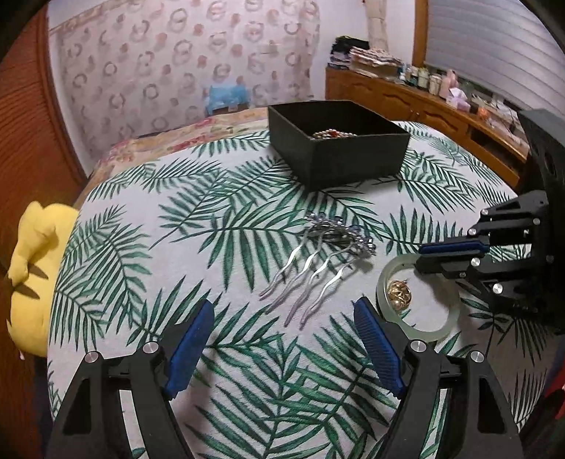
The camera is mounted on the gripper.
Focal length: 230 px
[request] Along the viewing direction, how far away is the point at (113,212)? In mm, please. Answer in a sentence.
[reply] From the viewpoint of this photo, the point at (113,212) is 215mm away.
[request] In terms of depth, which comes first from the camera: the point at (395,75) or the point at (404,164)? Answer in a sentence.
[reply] In the depth comparison of the point at (395,75) and the point at (404,164), the closer one is the point at (404,164).
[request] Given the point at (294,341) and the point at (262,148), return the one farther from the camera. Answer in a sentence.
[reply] Of the point at (294,341) and the point at (262,148), the more distant from the viewpoint is the point at (262,148).
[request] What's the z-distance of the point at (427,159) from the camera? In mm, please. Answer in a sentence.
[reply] The camera sees the point at (427,159) at a depth of 287mm.
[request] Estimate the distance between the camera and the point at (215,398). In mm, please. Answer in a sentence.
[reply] In this image, the depth of the point at (215,398) is roughly 99mm.
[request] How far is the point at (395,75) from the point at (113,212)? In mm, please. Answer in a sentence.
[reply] A string stretched from the point at (395,75) to the point at (113,212) would measure 1992mm.
